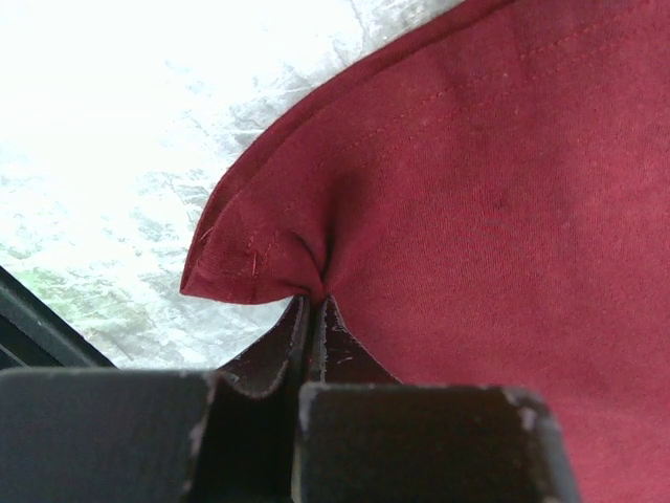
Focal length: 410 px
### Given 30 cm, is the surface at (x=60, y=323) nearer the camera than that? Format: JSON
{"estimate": true}

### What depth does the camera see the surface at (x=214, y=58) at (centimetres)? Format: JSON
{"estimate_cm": 10.9}

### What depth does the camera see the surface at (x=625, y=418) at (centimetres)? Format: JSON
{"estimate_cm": 19.3}

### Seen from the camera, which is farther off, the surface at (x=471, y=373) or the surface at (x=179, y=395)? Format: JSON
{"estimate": "surface at (x=471, y=373)"}

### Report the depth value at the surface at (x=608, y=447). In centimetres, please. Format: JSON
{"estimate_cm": 20.5}

